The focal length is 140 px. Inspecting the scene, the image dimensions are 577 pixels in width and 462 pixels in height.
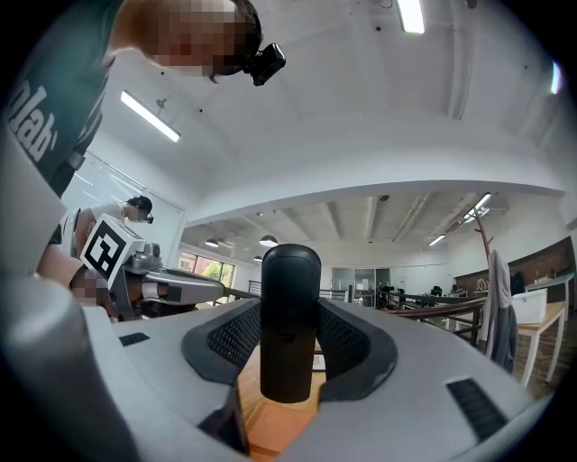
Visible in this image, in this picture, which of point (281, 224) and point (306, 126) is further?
point (281, 224)

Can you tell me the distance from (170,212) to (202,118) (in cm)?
196.6

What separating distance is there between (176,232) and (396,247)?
300.65 inches

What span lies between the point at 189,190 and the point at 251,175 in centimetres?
170.6

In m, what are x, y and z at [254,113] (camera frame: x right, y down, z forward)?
(-0.605, -2.068, 1.894)

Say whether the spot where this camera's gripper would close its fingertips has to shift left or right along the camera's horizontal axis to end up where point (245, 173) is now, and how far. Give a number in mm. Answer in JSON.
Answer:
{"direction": "left", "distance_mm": 761}

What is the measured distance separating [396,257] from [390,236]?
0.938 m

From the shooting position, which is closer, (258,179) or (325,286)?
(258,179)

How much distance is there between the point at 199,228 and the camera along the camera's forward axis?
196.44 inches

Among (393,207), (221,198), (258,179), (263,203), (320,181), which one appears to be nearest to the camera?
(320,181)

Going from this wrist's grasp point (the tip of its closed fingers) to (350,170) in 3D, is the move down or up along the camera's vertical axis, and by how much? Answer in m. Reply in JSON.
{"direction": "up", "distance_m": 0.705}

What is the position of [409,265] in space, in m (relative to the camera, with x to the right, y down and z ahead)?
(5.089, 1.447, 4.545)

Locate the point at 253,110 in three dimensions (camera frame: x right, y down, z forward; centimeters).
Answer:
(-61.3, -208.9, 184.7)

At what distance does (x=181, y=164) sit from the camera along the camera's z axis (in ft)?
7.866

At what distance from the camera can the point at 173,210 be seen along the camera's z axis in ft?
7.652

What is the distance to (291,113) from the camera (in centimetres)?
187.0

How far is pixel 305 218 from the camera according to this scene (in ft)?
16.885

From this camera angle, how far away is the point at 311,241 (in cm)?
686.7

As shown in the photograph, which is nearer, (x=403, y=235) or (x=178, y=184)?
(x=178, y=184)

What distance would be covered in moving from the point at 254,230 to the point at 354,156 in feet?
17.156

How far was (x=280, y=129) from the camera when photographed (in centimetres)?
217.9

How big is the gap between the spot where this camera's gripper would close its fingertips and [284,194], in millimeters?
1584

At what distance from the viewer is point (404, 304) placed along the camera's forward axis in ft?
8.201

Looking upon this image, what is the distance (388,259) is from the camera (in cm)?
509.7

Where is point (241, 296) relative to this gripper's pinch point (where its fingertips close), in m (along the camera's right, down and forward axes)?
(-0.556, 0.706, 1.347)

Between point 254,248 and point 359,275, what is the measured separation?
5208mm

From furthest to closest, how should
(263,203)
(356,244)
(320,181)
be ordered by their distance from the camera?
(356,244) > (263,203) > (320,181)
